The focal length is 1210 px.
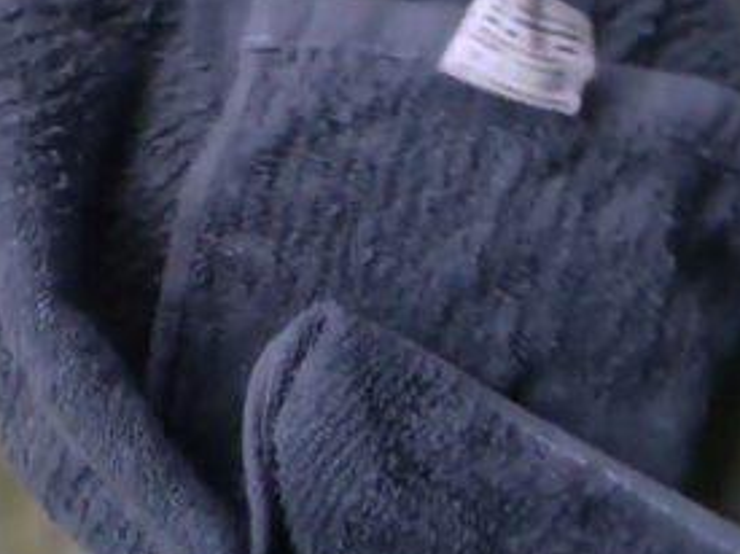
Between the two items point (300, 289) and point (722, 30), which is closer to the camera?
point (300, 289)

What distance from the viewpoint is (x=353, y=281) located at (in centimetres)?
25.1

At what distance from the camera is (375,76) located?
0.845 feet

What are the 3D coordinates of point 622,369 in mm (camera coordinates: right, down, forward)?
(52, 19, 256)

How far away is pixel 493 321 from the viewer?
25.2 cm

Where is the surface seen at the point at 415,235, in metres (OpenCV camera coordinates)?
(0.009, -0.009, 0.253)

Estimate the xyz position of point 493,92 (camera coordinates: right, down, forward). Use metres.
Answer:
(0.026, -0.039, 0.257)

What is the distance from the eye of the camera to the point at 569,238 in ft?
0.84

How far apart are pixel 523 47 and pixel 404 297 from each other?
0.06 metres

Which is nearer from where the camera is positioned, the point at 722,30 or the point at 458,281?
the point at 458,281

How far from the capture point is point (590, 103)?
0.26m

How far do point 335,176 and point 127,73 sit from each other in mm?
52

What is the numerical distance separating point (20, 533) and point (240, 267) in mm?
115

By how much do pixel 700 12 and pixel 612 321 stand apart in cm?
7.2

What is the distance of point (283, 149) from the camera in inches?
10.02

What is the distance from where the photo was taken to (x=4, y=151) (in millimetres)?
243

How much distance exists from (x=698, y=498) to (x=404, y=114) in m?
0.13

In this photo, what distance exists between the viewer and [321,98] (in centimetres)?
25.6

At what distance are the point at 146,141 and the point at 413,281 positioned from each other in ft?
0.22

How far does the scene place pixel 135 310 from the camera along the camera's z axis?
0.26 m
